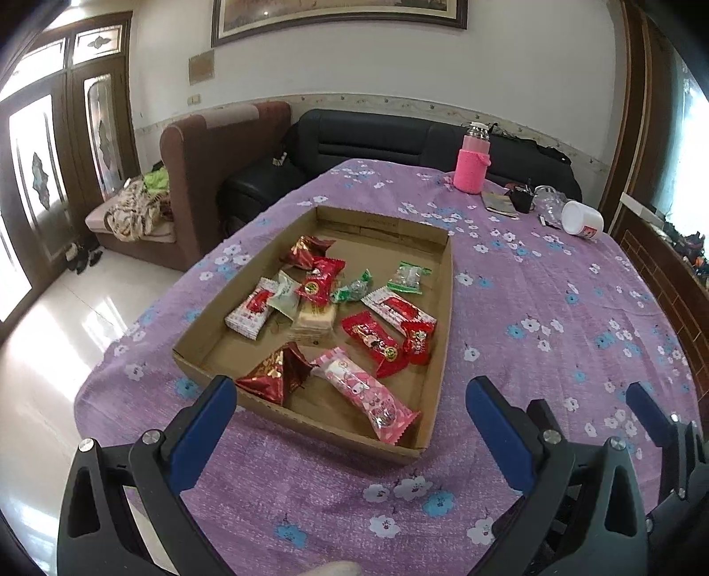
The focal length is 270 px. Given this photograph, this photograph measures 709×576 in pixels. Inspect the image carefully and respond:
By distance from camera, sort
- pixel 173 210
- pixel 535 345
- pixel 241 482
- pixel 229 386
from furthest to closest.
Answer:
pixel 173 210 > pixel 535 345 > pixel 241 482 > pixel 229 386

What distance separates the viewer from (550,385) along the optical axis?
8.64 inches

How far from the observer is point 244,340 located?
246 mm

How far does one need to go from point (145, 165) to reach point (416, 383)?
3.50m

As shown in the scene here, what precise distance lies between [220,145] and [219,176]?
0.17 m

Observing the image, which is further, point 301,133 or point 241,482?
point 301,133

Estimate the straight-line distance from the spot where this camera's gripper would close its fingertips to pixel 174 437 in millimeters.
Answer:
87

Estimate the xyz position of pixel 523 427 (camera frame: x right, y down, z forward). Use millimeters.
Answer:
(55, 42, 68)

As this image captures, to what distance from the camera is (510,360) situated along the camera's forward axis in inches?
9.63

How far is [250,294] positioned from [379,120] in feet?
5.05

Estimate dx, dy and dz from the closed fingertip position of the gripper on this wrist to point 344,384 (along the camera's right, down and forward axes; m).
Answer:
(-0.006, 0.029, 0.065)

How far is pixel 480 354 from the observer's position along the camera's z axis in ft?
0.82

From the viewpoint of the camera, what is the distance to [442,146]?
131.8 centimetres

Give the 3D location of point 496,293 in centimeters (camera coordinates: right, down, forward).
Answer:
(19.1, -0.7, 32.3)

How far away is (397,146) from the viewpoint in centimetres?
138.8

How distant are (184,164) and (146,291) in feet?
2.96

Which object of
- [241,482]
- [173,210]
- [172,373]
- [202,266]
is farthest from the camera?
[173,210]

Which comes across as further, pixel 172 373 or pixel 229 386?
pixel 172 373

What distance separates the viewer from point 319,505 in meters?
0.14

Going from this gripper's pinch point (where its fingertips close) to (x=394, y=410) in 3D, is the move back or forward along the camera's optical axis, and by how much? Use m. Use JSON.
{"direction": "forward", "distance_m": 0.057}

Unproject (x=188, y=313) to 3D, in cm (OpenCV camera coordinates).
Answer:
(-17.4, 1.6, 25.4)

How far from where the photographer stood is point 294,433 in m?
0.18

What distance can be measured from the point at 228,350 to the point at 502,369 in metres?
0.27

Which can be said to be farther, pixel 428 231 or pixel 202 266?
pixel 428 231

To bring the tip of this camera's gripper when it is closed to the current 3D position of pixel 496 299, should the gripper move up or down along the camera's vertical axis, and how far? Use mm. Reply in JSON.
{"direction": "up", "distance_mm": 33}

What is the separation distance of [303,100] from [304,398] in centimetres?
200.2

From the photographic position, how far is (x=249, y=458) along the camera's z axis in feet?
0.52
